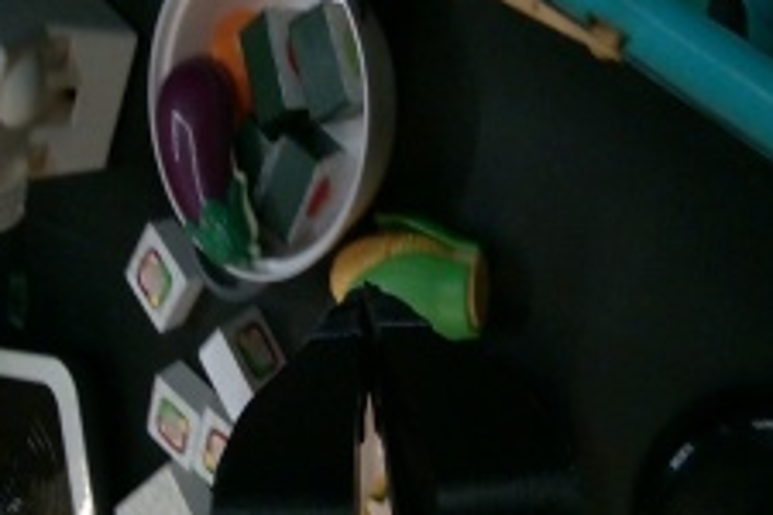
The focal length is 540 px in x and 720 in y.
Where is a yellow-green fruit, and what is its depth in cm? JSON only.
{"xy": [407, 269], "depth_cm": 22.8}
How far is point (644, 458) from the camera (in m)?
0.227
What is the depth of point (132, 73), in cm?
31.7
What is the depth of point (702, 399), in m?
0.215
